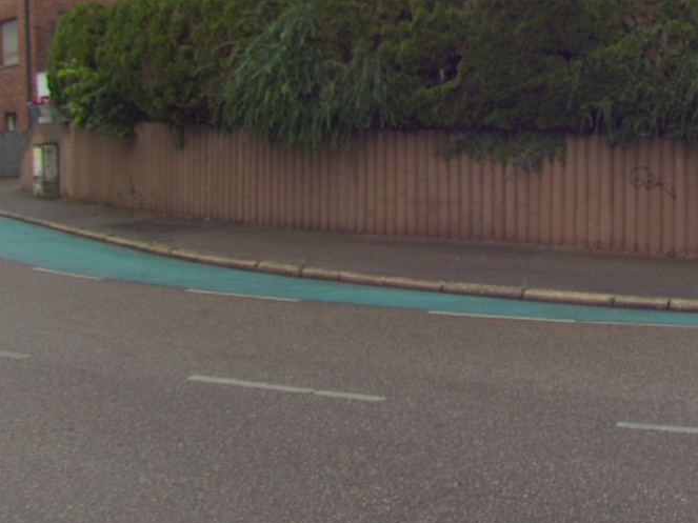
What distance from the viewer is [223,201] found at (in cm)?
1831

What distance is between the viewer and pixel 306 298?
11.5m

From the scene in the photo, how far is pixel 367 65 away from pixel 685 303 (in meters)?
6.59

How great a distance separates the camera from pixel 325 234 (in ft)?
54.5

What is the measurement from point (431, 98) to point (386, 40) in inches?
41.0

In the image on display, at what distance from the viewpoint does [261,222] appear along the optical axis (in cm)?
1757

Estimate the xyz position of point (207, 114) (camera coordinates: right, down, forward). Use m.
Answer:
(-2.29, -2.39, 17.98)

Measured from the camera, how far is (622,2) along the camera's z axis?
44.2ft

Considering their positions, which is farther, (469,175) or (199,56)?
(199,56)

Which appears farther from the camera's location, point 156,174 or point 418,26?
point 156,174

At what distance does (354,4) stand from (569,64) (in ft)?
10.9

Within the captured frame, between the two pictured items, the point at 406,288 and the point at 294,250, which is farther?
the point at 294,250

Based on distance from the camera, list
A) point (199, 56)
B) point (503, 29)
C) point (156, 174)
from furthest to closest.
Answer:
1. point (156, 174)
2. point (199, 56)
3. point (503, 29)

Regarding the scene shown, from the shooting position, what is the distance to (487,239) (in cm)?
1514

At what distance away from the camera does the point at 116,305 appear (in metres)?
11.1

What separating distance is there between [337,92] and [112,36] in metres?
5.77

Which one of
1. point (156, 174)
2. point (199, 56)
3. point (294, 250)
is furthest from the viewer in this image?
point (156, 174)

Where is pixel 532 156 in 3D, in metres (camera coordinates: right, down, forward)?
(2.57, -1.43, 14.65)

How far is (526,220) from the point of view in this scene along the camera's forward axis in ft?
48.7

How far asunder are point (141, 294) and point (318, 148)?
522cm

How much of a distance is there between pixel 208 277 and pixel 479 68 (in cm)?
450

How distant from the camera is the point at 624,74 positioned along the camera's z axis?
44.5 ft

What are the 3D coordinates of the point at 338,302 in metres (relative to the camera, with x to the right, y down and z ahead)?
(-0.08, 0.41, 11.17)
